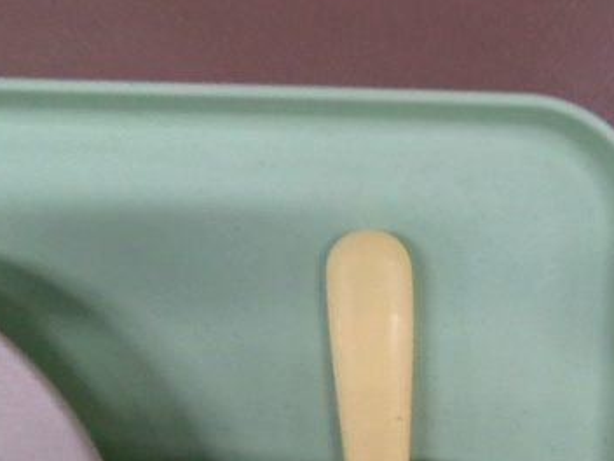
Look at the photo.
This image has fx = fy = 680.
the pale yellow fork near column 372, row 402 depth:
0.163 meters
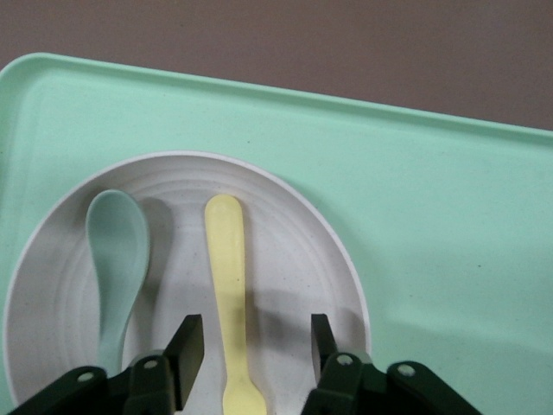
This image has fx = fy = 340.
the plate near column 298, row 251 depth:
0.194 meters
